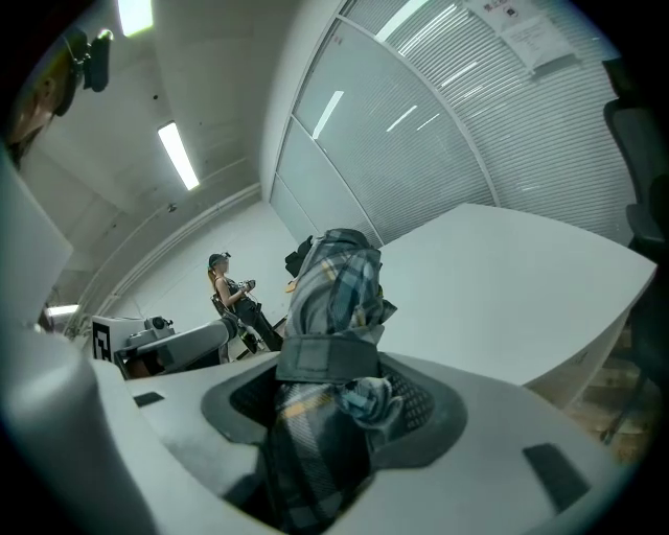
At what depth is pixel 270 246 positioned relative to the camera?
3166 mm

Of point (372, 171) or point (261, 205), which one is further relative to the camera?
point (261, 205)

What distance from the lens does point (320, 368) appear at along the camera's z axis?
0.206 ft

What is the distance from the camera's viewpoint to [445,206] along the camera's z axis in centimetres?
92.7

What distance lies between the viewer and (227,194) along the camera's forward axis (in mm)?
2774

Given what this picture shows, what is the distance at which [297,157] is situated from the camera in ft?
5.471

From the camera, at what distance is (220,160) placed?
7.360 feet

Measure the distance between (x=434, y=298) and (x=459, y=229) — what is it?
1.360 feet

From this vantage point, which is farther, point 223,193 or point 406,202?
point 223,193

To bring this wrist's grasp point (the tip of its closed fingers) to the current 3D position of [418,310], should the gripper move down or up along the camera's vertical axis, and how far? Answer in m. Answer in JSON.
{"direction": "down", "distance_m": 0.050}

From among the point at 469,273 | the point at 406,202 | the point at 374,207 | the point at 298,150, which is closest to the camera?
the point at 469,273

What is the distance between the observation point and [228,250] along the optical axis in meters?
2.795

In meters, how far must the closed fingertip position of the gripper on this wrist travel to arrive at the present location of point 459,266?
0.460

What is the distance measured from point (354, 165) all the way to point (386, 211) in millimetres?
500

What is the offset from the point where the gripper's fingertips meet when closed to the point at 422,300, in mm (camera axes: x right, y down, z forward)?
(238, 28, 274)

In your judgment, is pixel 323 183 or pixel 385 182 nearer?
pixel 385 182

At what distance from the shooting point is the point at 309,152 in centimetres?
148.8

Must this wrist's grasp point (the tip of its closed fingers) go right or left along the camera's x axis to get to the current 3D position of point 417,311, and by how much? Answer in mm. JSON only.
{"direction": "right", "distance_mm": 213}

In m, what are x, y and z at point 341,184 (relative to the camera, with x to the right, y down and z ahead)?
(0.067, -0.879, 1.509)

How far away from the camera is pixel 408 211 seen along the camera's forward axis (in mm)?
1183

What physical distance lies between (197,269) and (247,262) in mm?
1015

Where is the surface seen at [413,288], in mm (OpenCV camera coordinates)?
(239, 59, 450)

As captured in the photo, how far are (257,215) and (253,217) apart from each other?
0.101m

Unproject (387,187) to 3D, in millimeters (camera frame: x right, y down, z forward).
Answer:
(431, -676, 1179)

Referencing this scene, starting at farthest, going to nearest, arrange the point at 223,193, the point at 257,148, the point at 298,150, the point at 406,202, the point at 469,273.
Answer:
the point at 223,193
the point at 257,148
the point at 298,150
the point at 406,202
the point at 469,273

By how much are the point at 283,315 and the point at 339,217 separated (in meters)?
2.372

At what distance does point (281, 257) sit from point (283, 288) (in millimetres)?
669
